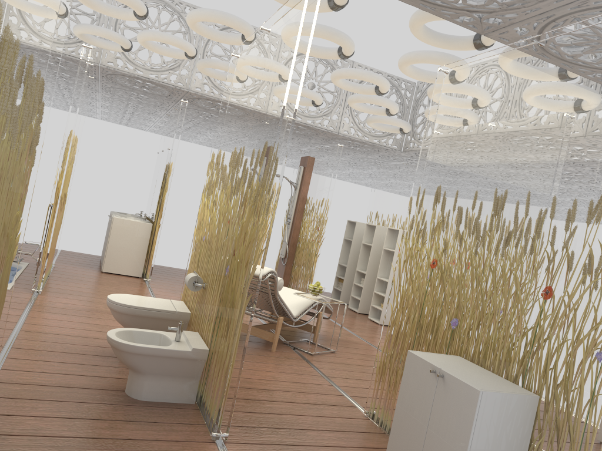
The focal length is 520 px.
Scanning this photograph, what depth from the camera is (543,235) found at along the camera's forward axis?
263cm

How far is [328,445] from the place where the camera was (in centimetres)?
317

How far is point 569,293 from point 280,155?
1.64m

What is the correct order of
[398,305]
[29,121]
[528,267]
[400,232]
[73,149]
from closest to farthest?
1. [29,121]
2. [528,267]
3. [398,305]
4. [73,149]
5. [400,232]

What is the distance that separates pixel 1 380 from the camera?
3.10 meters

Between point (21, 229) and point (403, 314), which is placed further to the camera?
point (403, 314)

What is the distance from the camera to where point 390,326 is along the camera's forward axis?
3.73 m

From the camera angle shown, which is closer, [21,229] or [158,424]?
[21,229]

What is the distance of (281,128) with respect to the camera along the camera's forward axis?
3055 mm

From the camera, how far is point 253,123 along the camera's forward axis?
340cm

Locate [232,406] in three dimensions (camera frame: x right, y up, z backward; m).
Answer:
(-0.38, -1.02, -2.92)

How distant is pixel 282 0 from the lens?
165 inches

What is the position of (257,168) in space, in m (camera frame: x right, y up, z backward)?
(-0.26, 0.34, -3.10)

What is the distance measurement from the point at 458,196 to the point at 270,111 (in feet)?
4.26

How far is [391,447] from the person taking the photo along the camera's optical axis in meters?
2.85

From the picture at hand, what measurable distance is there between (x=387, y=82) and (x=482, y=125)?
9.77 ft

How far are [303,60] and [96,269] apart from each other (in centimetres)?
563

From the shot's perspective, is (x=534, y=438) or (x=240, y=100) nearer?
(x=534, y=438)

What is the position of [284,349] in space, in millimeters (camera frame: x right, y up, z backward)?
(-168, -1243, -5235)

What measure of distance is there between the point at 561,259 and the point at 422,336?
1120mm

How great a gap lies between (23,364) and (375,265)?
233 inches

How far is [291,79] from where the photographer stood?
10.0 ft

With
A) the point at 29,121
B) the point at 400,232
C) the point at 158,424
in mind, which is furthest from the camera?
the point at 400,232
